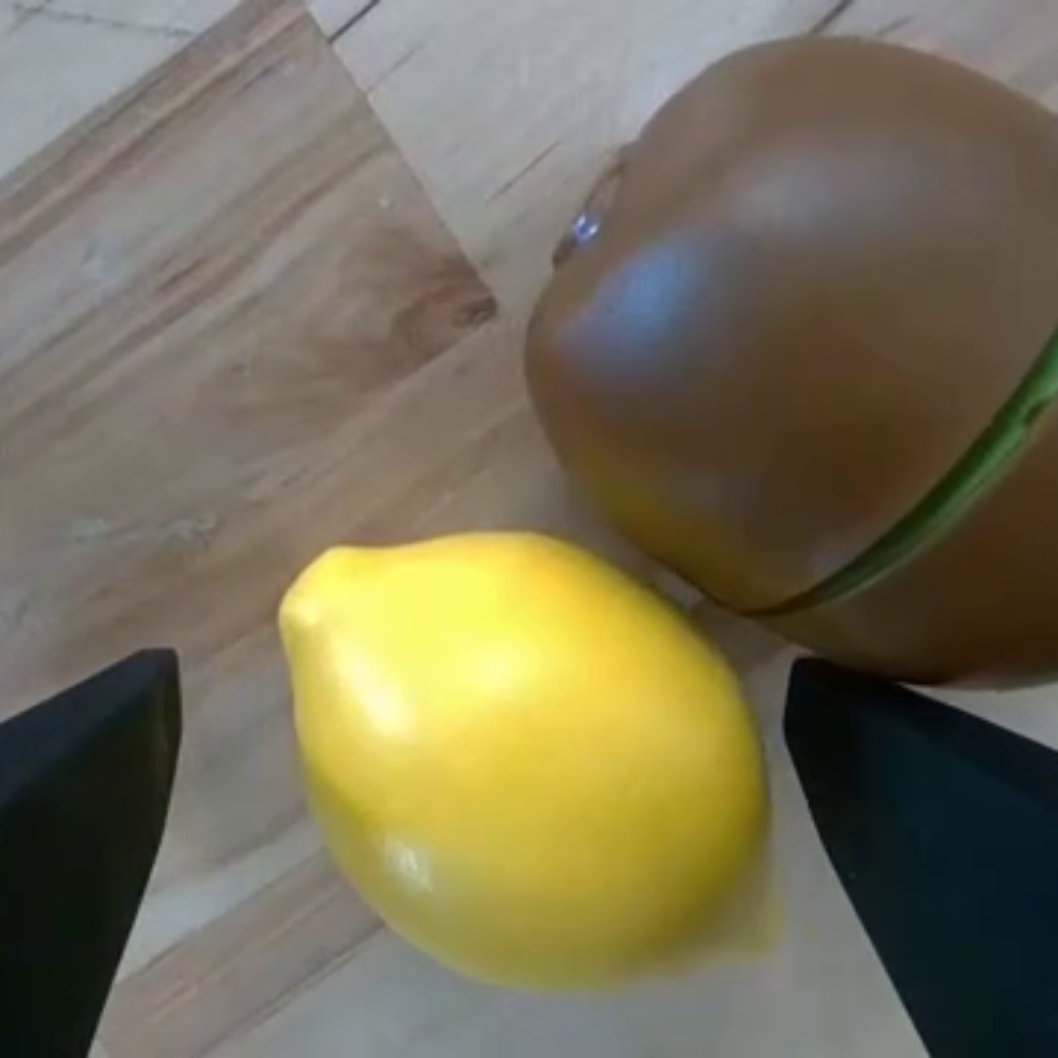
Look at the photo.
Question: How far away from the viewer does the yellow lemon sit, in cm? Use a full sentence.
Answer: The yellow lemon sits 8.4 cm from the camera.

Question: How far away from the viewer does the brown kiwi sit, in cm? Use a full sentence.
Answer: The brown kiwi sits 7.3 cm from the camera.

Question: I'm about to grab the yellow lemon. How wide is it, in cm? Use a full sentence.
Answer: To fit around the yellow lemon, the fingers should spread 4.3 cm.

